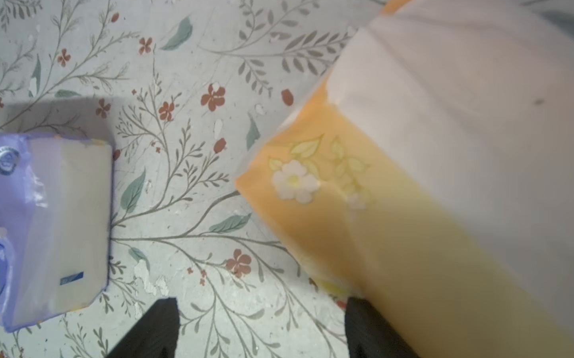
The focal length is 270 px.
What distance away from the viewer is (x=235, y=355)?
0.157 m

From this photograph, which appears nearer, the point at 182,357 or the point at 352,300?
the point at 352,300

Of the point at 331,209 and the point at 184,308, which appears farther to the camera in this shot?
the point at 184,308

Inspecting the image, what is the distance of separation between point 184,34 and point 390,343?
0.619 ft

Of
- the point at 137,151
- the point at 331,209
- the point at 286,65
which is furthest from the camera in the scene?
the point at 137,151

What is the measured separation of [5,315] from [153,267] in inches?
2.90

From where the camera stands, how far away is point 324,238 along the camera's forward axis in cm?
9.3

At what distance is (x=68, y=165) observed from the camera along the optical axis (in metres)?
0.144

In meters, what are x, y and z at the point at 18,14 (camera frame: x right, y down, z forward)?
(-0.246, -0.140, 0.213)

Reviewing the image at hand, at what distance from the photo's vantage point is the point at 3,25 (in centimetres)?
21.8

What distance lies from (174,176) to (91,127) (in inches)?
3.33

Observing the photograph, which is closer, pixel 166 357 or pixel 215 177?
pixel 166 357

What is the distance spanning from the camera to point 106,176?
17.2 centimetres

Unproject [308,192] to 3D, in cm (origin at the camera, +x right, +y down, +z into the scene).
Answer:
(0.7, 0.4, 9.2)

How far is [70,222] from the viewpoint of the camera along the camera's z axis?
5.85 inches

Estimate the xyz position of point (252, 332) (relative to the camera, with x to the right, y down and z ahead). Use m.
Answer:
(-0.021, 0.081, 0.155)

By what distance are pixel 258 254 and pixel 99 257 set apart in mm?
111

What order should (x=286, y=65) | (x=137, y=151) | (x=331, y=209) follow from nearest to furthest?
(x=331, y=209) → (x=286, y=65) → (x=137, y=151)

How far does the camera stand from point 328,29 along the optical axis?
148mm

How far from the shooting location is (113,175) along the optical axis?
0.180 m

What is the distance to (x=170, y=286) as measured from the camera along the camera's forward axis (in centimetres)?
16.8

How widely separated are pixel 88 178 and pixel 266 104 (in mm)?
122

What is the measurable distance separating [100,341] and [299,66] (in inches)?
8.64
